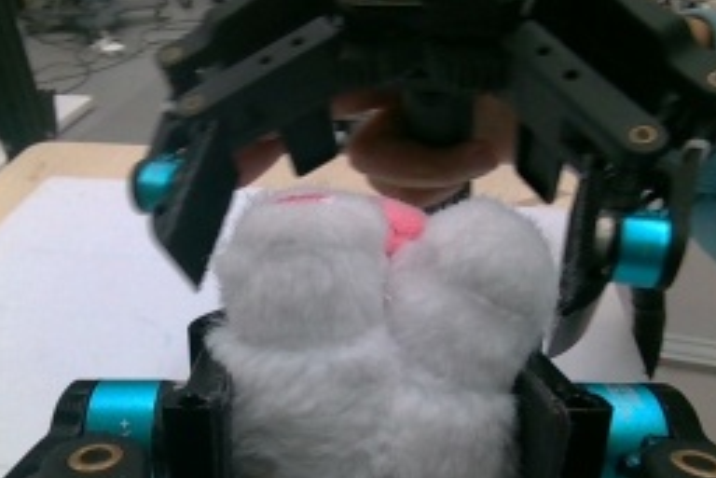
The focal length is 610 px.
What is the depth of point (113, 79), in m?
2.667
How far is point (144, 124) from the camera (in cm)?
230.3
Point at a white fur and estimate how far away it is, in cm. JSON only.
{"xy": [364, 412], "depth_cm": 8.2}
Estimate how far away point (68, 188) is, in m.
0.574
